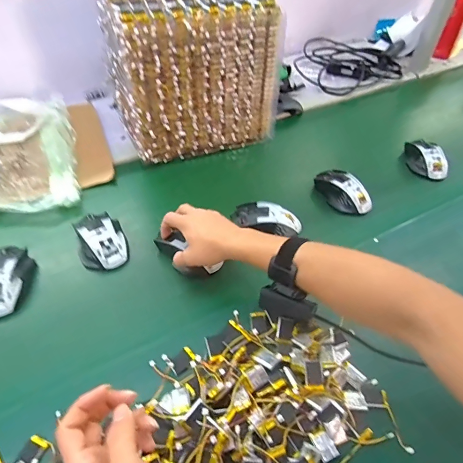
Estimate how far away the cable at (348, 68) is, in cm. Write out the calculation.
Edges: (295, 58), (400, 79)
True span ≈ 31.3 cm
Span in the image = √((400 - 295)² + (79 - 58)²) = 107 px
Focal length ≈ 370 px
Distance = focal length · true span / span in the image = 370 · 31.3 / 107 = 108.2 cm
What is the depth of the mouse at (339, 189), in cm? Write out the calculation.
Edges: (325, 170), (363, 215)
True span ≈ 10.8 cm
Span in the image = √((363 - 325)² + (215 - 170)²) = 59 px
Distance = focal length · true span / span in the image = 370 · 10.8 / 59 = 67.7 cm
